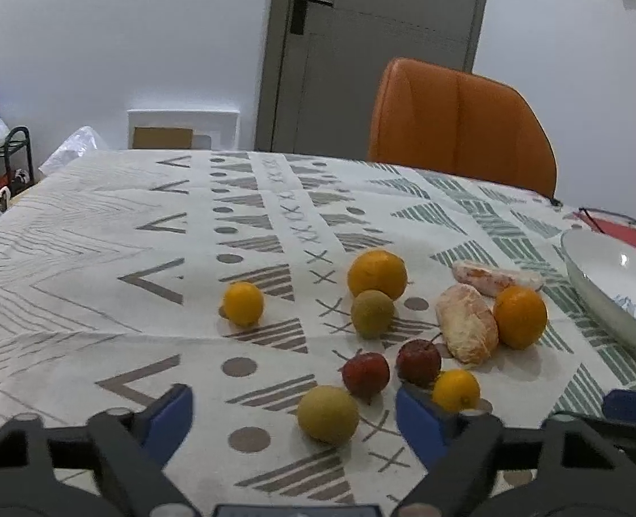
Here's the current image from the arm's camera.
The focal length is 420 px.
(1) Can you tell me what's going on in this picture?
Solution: A gripper with dark jaws reaches over a table where assorted round fruits and two pale, lumpy items lie on a patterned cloth, with an orange-brown chair and a grey door behind.
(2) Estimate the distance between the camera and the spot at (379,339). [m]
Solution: 0.255 m.
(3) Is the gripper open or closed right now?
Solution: Open
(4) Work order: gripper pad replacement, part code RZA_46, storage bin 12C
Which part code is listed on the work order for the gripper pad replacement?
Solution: RZA_46
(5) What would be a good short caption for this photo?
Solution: Fruit scattered on a patterned tablecloth
